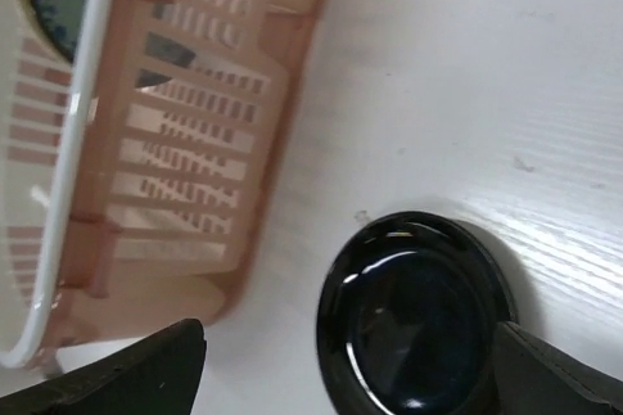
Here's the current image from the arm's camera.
Operator: Is the dish rack at pixel (113, 193) to the left or right of the black plate at pixel (415, 297) in the image?
Robot: left
Operator: Does forward motion of 0.3m put the gripper's fingertips on the far side of the point level with the dish rack at pixel (113, 193)? (Y/N)
Robot: Y
Operator: On screen, must the dish rack at pixel (113, 193) move down or up to reach the black plate at pixel (415, 297)?
Robot: down
